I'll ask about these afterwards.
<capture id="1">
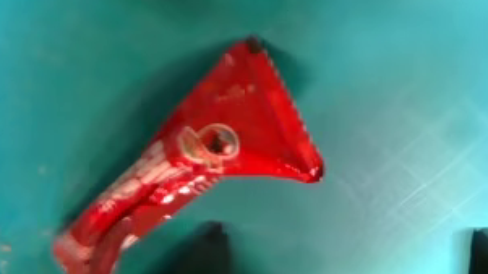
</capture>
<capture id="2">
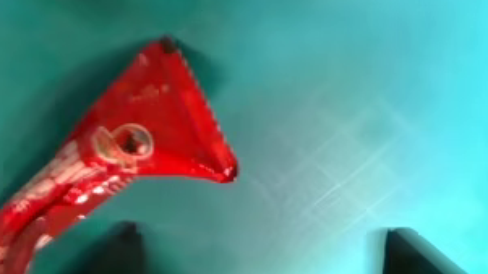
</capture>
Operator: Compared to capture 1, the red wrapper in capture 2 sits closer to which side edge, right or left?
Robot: left
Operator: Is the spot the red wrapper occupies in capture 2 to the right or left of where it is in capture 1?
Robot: left
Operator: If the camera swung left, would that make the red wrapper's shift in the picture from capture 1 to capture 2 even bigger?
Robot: no
